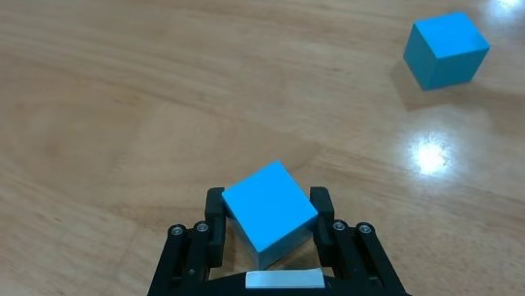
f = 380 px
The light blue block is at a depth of 15.7cm.
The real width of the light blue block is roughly 3.0cm.
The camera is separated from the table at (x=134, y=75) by 26.2cm.
